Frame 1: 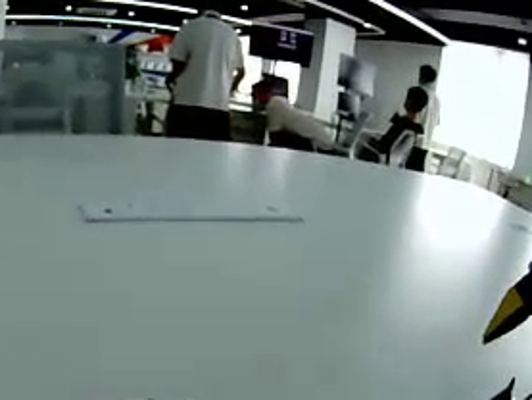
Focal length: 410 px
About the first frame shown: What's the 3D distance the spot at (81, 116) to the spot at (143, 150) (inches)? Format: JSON {"result_in": 15.4}
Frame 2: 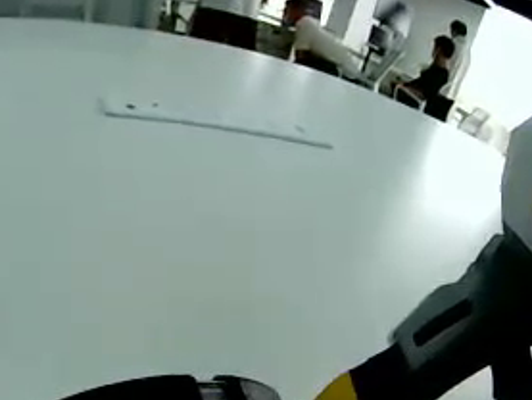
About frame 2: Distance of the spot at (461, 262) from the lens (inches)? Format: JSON {"result_in": 15.1}
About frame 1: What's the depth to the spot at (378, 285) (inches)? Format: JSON {"result_in": 15.4}
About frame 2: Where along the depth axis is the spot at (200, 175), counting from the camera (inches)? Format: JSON {"result_in": 12.7}
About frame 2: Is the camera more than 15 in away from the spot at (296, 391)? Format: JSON {"result": false}
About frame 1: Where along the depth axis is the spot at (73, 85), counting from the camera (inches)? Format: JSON {"result_in": 39.3}
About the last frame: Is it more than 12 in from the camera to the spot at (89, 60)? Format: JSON {"result": true}
